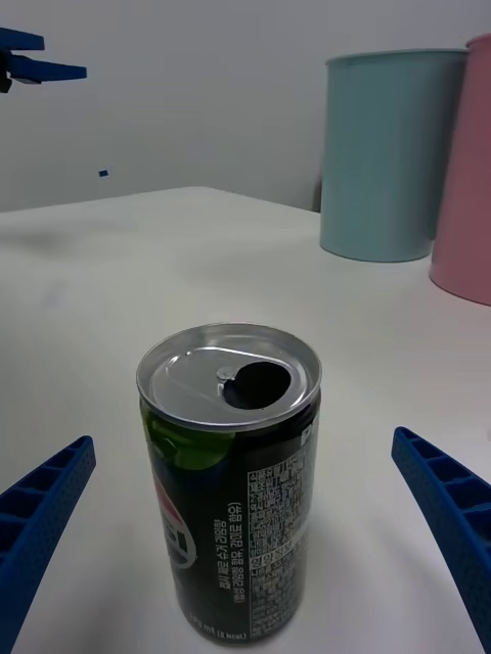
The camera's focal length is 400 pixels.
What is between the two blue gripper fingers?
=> An opened drink can
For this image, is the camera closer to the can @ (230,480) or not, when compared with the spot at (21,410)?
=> Yes.
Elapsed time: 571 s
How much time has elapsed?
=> 571 s
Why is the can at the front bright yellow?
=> It isn't yellow; the can is mostly black with some green near the top.
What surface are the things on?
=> A white tabletop
